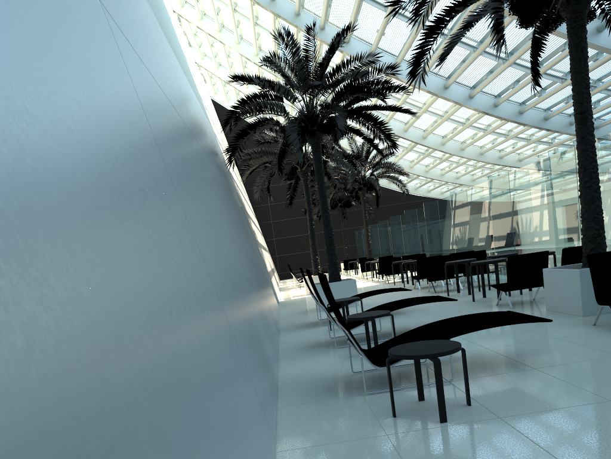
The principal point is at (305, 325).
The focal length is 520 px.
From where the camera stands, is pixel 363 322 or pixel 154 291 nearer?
pixel 154 291

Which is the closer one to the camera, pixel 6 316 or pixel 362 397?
pixel 6 316

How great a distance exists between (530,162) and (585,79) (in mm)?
19453

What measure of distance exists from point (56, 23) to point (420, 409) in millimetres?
3398

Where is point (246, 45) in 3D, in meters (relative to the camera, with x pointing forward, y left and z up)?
(23.64, 2.67, 12.77)

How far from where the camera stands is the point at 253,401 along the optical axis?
11.6 ft

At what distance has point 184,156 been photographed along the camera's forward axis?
5063 millimetres

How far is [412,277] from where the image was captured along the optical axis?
1528 centimetres

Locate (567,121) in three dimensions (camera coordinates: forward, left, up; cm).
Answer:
(1875, -945, 737)

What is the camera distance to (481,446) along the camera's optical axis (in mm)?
3274

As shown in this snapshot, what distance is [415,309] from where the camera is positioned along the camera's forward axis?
34.4ft

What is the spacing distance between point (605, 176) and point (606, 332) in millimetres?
4271

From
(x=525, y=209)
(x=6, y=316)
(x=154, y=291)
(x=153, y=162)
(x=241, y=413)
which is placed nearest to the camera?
(x=6, y=316)

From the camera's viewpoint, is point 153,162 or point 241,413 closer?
point 241,413

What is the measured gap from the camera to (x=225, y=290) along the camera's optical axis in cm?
428

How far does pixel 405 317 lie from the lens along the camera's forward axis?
9489 millimetres

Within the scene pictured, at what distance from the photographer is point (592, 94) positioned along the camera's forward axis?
15895 mm

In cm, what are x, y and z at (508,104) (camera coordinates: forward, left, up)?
(1859, -726, 792)

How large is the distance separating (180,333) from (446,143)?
25.0m

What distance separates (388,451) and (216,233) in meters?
2.95

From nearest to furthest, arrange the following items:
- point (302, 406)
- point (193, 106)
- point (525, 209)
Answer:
point (302, 406) < point (193, 106) < point (525, 209)

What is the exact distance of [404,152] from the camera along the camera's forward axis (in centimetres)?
2822

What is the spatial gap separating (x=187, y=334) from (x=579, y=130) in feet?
23.8
